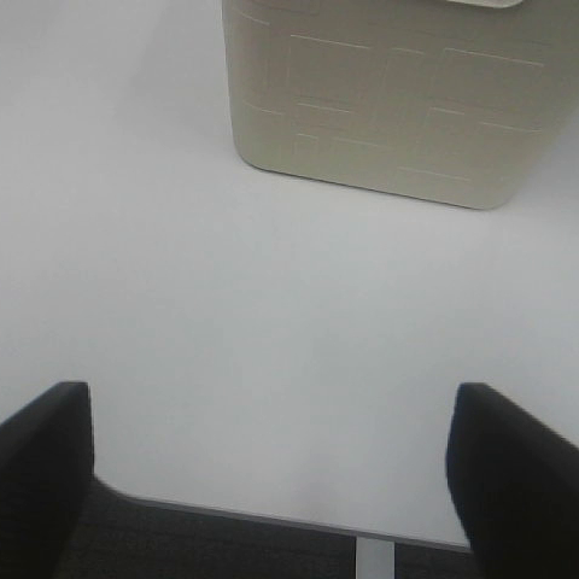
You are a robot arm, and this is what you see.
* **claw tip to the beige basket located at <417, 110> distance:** 0.321 m
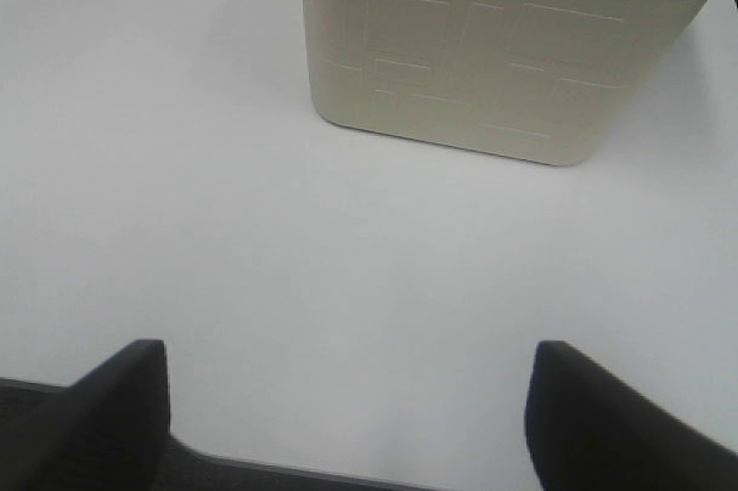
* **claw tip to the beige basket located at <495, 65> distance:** 0.320 m
